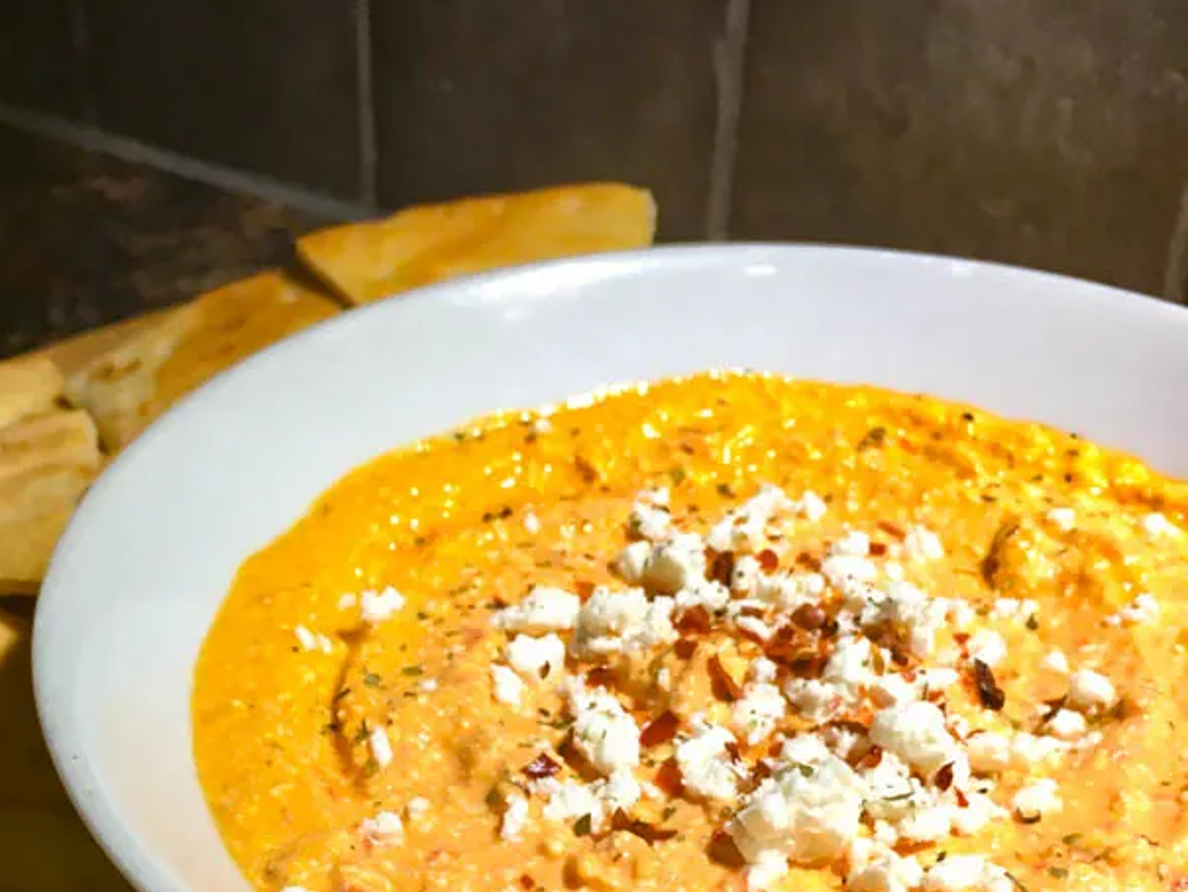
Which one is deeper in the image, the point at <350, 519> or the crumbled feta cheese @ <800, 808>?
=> The point at <350, 519>.
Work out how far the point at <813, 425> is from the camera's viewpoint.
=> 0.429 m.
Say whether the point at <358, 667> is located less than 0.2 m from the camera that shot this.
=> No.
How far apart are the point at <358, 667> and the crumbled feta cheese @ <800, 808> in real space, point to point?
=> 0.076 m.
